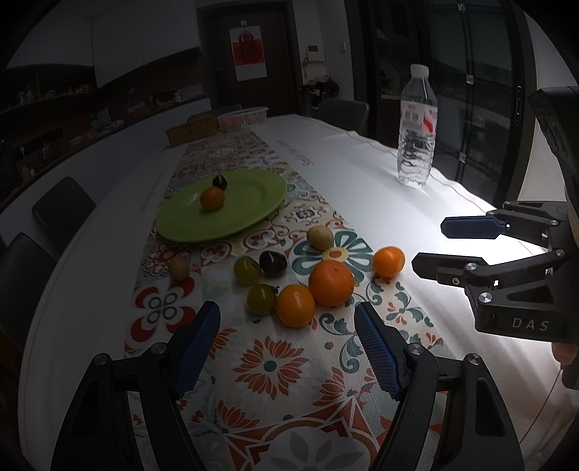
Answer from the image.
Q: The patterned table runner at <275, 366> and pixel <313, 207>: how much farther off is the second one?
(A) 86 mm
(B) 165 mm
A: (B)
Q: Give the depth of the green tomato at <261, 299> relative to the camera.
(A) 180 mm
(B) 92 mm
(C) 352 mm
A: (A)
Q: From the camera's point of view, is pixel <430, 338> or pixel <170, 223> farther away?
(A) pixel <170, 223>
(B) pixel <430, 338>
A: (A)
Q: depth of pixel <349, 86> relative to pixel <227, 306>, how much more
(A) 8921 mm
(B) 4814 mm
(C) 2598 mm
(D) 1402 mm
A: (D)
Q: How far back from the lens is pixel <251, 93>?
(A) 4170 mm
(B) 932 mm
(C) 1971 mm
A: (C)
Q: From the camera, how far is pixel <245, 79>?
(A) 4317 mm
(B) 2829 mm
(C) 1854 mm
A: (C)
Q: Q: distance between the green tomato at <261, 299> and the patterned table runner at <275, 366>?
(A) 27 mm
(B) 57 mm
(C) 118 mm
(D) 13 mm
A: (B)
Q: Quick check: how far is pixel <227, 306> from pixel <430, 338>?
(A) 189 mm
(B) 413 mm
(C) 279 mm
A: (A)
